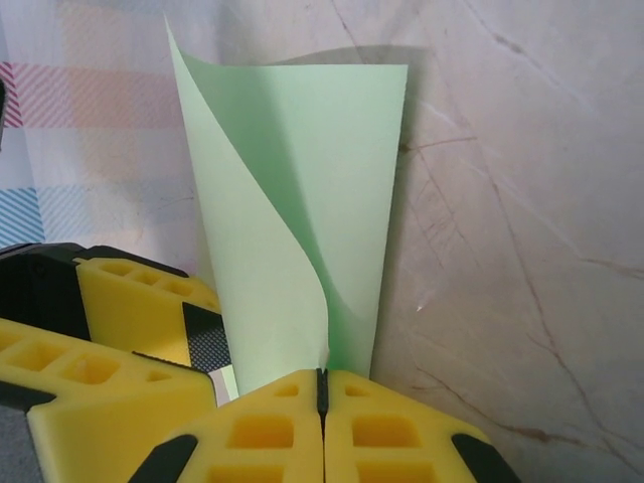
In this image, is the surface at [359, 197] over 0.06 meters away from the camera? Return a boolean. True
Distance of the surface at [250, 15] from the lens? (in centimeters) 10.2 centimeters
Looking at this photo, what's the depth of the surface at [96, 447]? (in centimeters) 8.3 centimeters
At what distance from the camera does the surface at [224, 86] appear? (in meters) 0.100 meters
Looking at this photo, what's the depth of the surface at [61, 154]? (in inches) 13.7 inches
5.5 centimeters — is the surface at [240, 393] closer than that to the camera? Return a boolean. False
